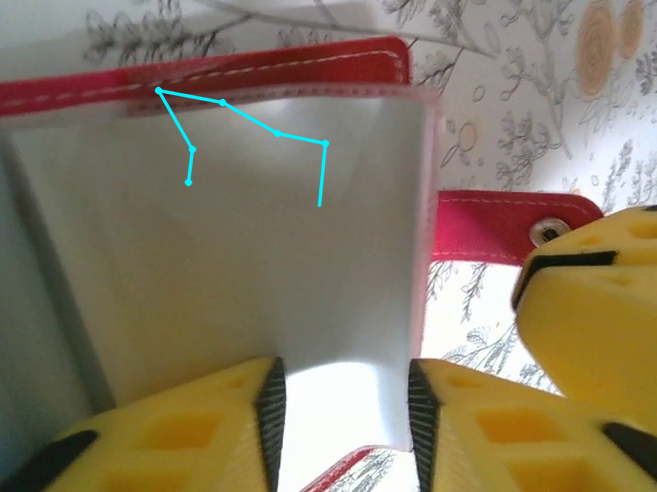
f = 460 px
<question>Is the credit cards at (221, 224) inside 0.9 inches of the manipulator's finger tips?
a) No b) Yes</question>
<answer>a)</answer>
